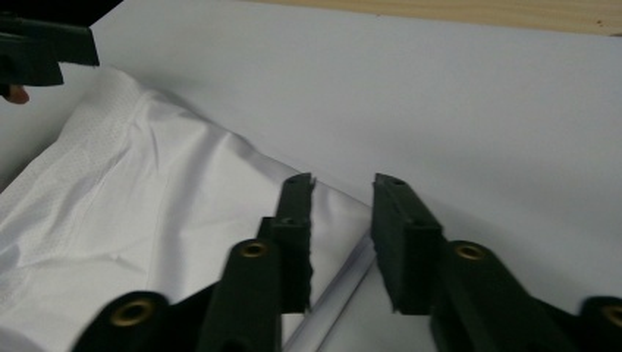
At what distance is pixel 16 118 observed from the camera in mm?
333

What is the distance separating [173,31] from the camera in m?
0.34

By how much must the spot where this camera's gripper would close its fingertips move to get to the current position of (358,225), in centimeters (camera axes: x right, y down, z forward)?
(1.2, 1.5, 2.5)

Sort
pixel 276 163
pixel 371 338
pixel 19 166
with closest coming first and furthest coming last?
pixel 371 338 → pixel 276 163 → pixel 19 166

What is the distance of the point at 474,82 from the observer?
168 mm

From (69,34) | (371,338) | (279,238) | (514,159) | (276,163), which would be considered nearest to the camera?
(279,238)

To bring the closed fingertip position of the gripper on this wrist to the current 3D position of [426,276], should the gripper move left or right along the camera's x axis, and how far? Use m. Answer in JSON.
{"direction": "right", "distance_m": 0.017}

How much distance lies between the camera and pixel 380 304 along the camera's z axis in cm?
11.8

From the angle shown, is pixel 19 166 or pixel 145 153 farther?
pixel 19 166

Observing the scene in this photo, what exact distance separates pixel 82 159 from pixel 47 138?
145 millimetres

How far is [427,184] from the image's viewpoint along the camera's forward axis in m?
0.14

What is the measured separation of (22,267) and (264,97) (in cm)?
18.1

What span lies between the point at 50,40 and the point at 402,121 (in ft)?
0.73

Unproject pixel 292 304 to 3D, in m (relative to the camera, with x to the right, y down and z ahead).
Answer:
(-0.004, 0.030, 0.074)

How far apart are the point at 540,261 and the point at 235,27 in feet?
0.96

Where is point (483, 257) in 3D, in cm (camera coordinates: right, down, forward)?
(3.6, 1.7, 6.7)

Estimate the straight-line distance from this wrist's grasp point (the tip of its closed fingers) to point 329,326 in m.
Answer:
0.05

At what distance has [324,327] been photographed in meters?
0.12

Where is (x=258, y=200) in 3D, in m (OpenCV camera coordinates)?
(-0.026, 0.012, 0.162)

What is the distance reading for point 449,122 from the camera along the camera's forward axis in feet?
0.52

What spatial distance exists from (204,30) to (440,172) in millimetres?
277

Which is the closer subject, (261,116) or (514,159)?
(514,159)

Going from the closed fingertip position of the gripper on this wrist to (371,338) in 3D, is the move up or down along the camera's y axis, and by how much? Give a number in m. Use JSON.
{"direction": "down", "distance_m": 0.051}

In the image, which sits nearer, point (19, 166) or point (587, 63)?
point (587, 63)

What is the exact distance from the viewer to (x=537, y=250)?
11.3 centimetres

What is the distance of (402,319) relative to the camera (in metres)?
0.11

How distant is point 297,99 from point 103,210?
13.4 cm
